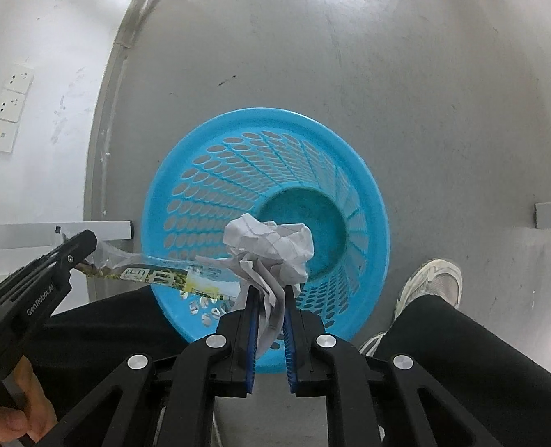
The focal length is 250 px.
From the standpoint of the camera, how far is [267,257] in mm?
119

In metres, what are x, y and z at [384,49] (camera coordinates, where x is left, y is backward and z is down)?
(-0.229, -0.397, -0.365)

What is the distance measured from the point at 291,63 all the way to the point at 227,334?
1.774 ft

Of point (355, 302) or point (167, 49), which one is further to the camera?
point (167, 49)

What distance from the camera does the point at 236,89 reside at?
501mm

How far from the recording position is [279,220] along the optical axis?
0.468 meters

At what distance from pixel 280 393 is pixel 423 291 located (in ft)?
1.189

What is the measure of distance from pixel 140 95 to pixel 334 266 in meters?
0.704

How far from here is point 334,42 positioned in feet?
1.413

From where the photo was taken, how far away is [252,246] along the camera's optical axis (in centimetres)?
11.9

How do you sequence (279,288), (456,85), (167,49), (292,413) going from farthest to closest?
(167,49) → (292,413) → (456,85) → (279,288)

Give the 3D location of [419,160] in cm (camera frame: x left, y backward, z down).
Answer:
(-25.5, -38.7, -11.4)

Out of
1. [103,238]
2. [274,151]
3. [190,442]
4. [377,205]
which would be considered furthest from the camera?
[103,238]

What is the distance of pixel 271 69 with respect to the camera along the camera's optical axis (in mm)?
476

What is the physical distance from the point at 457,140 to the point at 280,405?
25.71 inches

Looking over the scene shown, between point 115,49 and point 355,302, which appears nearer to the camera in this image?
point 355,302

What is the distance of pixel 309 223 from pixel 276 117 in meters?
0.262

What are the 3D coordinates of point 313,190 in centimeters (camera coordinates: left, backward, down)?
(-6.7, -44.5, -5.9)

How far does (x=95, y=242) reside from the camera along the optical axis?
158 millimetres

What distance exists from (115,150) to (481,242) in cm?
93.4

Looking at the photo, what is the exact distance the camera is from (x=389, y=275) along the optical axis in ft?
1.321

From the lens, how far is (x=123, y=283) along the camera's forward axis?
60.8 cm

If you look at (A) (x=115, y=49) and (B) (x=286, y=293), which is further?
(A) (x=115, y=49)
